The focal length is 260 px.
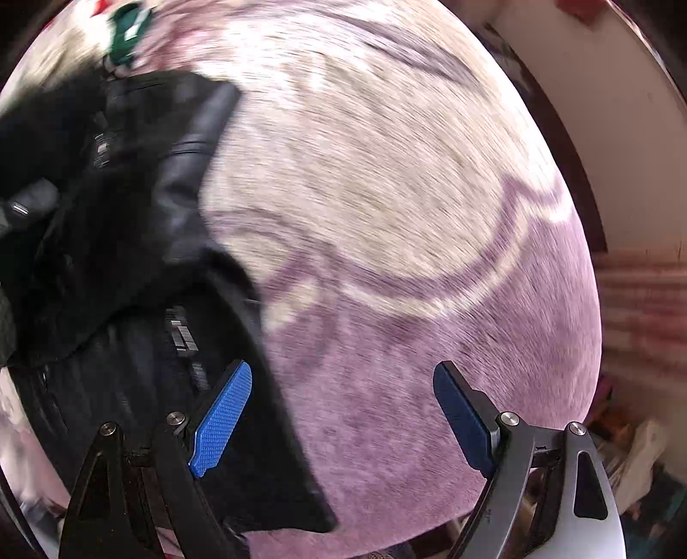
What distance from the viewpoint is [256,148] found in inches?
7.82

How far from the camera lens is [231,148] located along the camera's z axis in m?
0.198

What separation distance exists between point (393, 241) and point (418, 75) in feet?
0.660

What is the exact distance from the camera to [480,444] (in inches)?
2.55

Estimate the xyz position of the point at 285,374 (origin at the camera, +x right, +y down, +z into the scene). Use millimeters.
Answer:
(-47, 68, 209)

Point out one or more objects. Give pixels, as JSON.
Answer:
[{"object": "jacket", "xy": [128, 257]}, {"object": "bare blanket", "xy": [429, 214]}]

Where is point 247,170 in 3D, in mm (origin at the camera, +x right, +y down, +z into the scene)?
(-82, -104, 200)

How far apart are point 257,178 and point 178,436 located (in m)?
0.198

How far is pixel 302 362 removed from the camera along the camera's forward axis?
21.0 cm

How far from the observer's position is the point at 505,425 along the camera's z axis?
0.064 m

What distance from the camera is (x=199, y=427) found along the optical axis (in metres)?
0.068

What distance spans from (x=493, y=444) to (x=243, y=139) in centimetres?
26.6

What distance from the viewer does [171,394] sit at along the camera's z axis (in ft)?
0.531

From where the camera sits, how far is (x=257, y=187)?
7.88 inches
